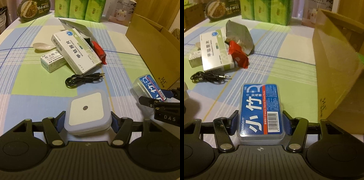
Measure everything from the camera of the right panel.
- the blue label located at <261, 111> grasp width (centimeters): 4
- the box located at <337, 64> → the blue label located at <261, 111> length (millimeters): 121
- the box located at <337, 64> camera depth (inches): 5
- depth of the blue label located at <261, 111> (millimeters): 126
